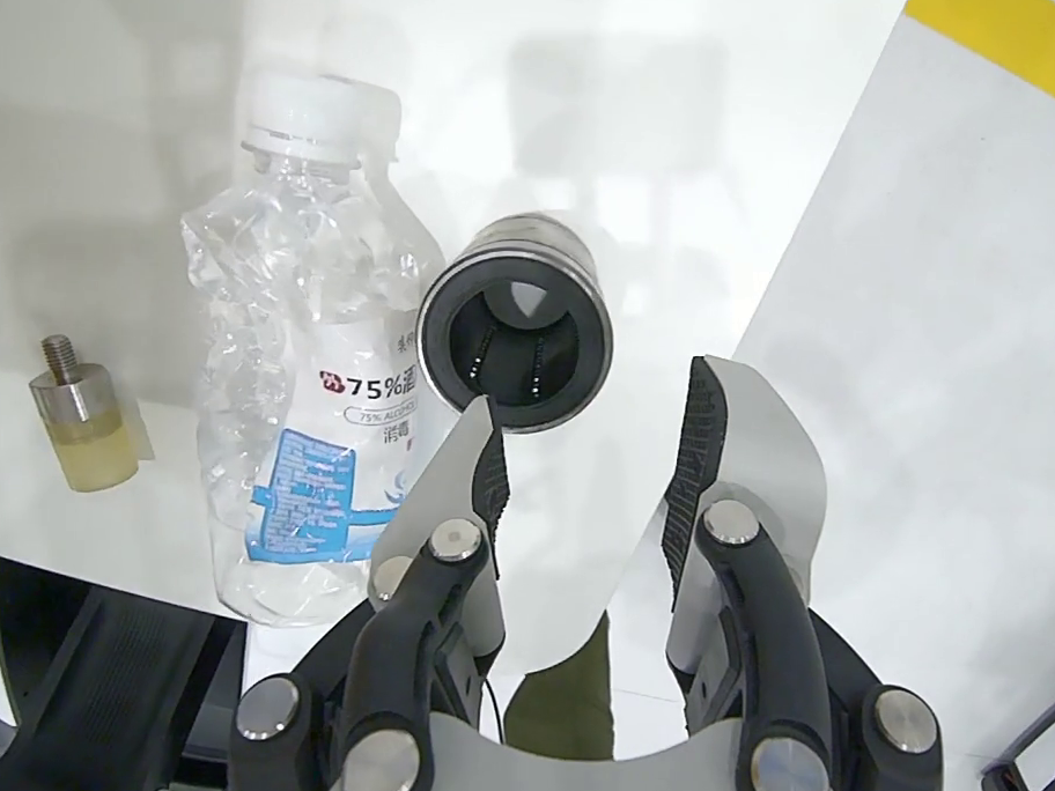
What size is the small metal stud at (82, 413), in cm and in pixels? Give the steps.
Actual size ≈ 6.1 cm
Endpoints: (52, 337), (112, 486)
Size in pixels = √((112 - 52)² + (486 - 337)²) = 161 px
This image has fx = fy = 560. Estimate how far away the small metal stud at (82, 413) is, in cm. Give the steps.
Depth = focal length · actual size / size in pixels = 560 · 6.1 / 161 = 21.2 cm
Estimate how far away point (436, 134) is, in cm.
18.2
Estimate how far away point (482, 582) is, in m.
0.085
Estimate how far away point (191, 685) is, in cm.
66.8
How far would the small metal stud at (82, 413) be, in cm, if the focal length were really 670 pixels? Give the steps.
Depth = focal length · actual size / size in pixels = 670 · 6.1 / 161 = 25.4 cm
